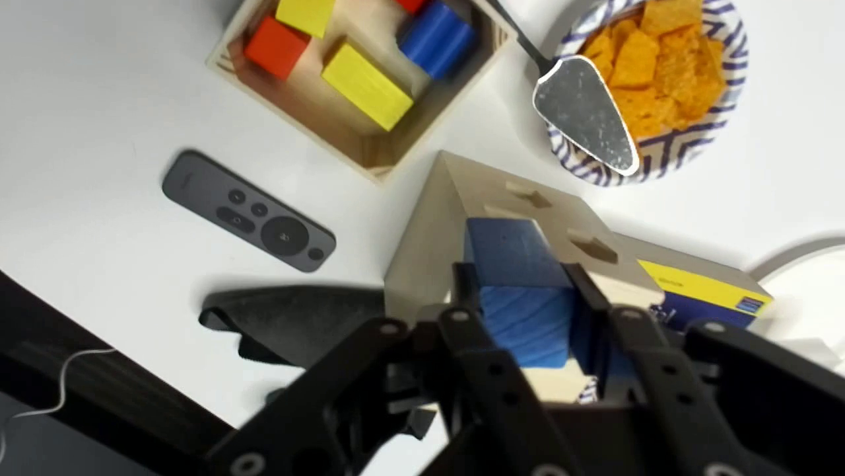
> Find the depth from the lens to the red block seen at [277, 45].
About 301mm.
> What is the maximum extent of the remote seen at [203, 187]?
139mm end to end.
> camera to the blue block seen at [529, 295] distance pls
152mm from the camera.
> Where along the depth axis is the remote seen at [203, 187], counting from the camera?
That's 378mm.
